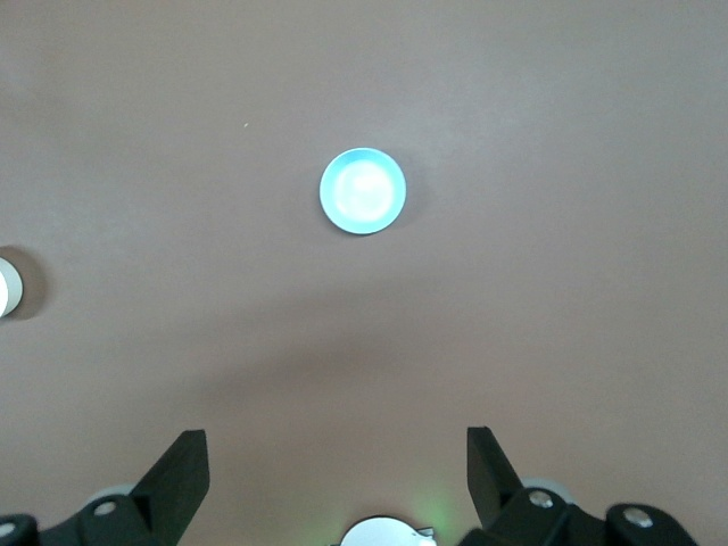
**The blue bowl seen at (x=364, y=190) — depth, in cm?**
The camera depth at the blue bowl seen at (x=364, y=190) is 66.0 centimetres.

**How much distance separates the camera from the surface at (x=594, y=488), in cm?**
The surface at (x=594, y=488) is at a depth of 73.2 centimetres.

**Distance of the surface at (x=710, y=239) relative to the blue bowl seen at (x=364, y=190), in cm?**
Taking depth into account, the blue bowl seen at (x=364, y=190) and the surface at (x=710, y=239) are 53.2 centimetres apart.

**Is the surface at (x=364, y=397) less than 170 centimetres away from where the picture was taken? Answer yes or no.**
yes

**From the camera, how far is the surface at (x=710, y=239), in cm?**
The distance between the camera and the surface at (x=710, y=239) comes out to 66.4 centimetres.

